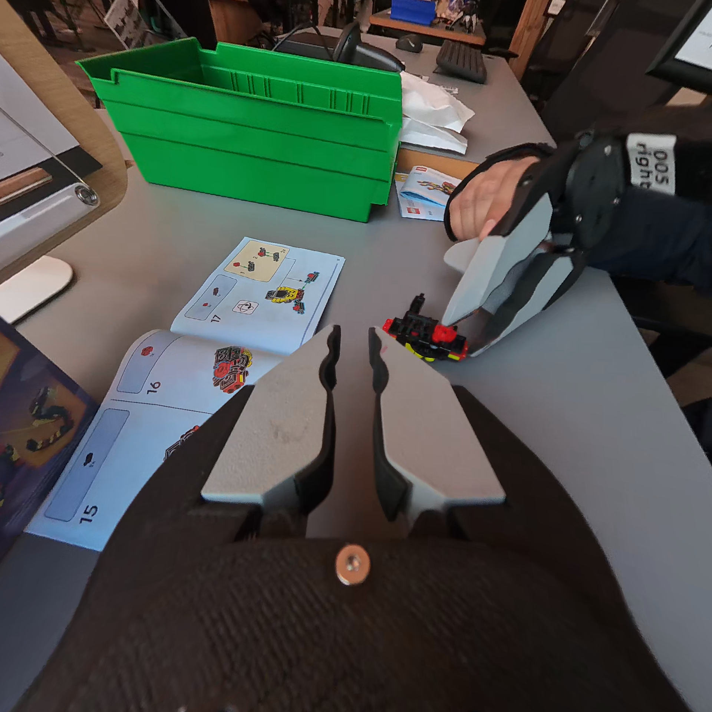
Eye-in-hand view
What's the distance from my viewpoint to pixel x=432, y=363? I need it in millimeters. Somewhere near 230 mm.
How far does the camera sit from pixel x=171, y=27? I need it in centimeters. It's 231.9 cm away.
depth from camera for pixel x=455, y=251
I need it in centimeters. It's about 23.4 cm away.
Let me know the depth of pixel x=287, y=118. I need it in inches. Estimated at 10.7 in.
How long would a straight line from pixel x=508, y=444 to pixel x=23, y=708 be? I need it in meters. About 0.093 m apart.
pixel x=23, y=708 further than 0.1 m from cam No
